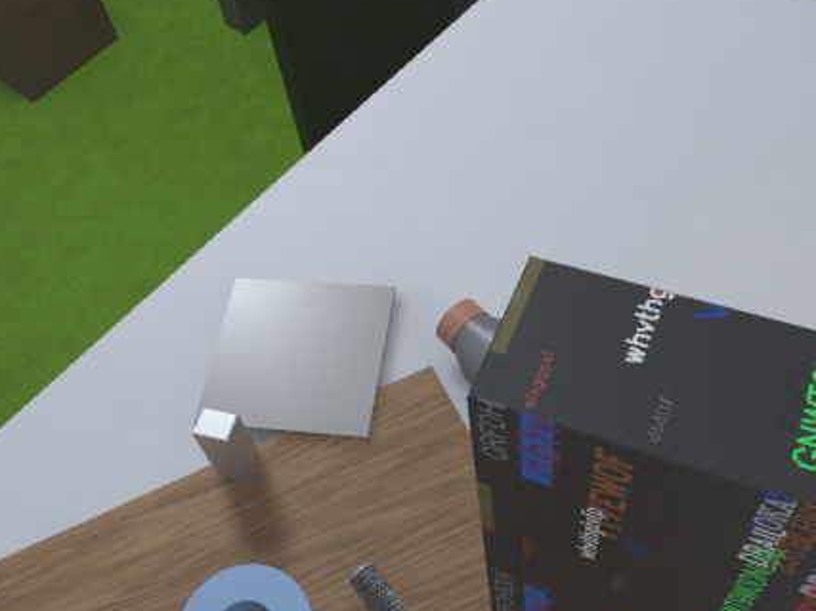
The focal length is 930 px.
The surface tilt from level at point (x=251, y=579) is 0°.
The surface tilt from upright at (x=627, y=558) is 0°.
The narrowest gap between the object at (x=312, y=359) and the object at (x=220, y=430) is 0.014 m.
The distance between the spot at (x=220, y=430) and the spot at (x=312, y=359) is 0.092 m.
